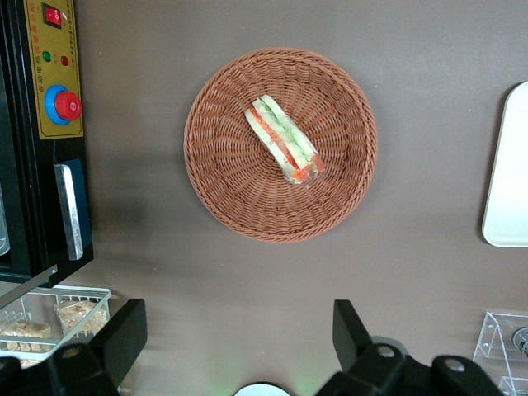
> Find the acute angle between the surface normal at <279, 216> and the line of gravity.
43°.
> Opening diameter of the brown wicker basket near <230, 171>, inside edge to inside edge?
0.274 m.
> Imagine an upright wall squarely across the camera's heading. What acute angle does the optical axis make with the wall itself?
17°.
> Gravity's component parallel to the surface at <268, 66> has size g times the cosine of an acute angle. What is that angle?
32°.
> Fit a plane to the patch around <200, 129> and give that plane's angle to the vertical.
32°.
